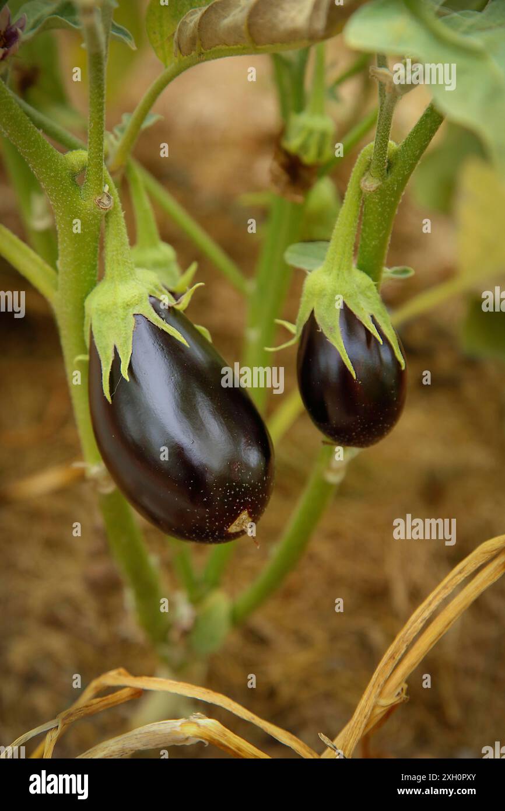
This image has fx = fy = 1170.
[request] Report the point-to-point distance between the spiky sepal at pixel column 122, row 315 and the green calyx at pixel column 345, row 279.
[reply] around 12 cm
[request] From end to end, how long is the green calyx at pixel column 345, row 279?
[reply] around 12 cm
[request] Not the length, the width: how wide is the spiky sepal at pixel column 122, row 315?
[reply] around 5 cm
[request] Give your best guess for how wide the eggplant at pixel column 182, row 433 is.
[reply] around 8 cm
